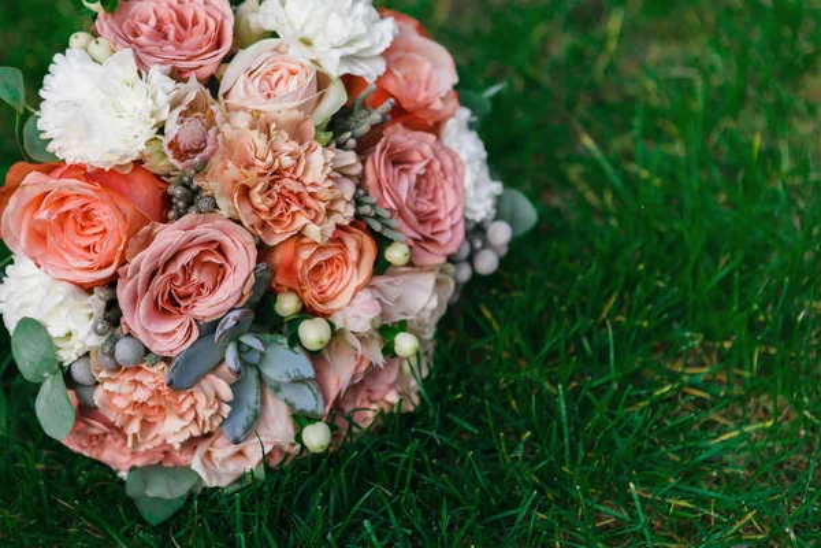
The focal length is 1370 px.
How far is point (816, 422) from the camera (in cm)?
71.6
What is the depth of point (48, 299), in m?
0.63
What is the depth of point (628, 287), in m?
0.79
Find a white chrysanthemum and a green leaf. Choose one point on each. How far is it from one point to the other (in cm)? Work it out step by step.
White chrysanthemum: pixel (101, 108), depth ≈ 61.7 cm
Green leaf: pixel (244, 407), depth ≈ 64.9 cm
Gap across the image ≈ 15.0 cm
Depth gap = 64.9 − 61.7 = 3.2 cm
Distance = √(gap across the image² + depth gap²) = √(15.0² + 3.2²) = 15.3 cm
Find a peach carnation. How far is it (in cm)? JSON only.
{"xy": [160, 406], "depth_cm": 64.4}
